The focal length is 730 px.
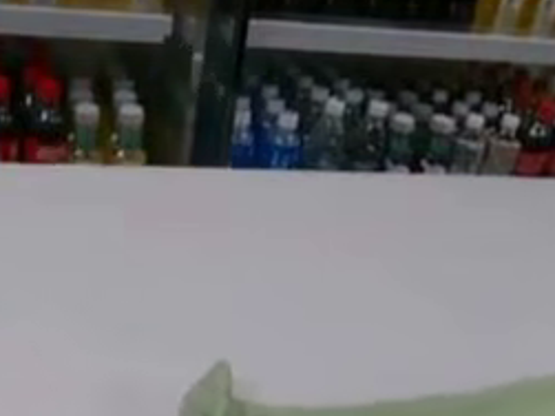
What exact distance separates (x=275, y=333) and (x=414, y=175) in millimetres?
208

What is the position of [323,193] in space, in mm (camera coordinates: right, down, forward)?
(25, -8, 431)

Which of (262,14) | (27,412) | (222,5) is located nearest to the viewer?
(27,412)

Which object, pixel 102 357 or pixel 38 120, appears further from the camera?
pixel 38 120

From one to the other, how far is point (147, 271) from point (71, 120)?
86.7 centimetres

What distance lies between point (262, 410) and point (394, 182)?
0.780 feet

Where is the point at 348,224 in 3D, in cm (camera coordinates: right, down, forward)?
(3.6, 1.0, 40.4)

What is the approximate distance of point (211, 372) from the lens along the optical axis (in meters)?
0.263

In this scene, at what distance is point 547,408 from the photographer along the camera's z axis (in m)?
0.297

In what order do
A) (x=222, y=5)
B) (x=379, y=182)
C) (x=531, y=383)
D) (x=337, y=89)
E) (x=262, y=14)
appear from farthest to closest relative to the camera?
(x=337, y=89) > (x=262, y=14) > (x=222, y=5) > (x=379, y=182) > (x=531, y=383)

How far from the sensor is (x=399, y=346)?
31.3 centimetres

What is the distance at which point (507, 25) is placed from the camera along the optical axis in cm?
132.5

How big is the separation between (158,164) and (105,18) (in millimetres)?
253

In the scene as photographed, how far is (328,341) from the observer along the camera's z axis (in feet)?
0.999

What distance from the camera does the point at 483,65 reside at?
1575 mm

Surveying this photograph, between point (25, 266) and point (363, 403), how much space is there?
15.2 centimetres

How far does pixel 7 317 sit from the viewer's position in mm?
272

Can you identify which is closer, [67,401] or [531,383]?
[67,401]

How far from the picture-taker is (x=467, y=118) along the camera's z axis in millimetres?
1380

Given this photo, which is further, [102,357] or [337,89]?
[337,89]

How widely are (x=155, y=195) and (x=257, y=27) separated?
2.589ft

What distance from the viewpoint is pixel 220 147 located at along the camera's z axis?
111.9 cm

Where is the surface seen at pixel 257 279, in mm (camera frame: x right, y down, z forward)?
(-10, 33, 335)
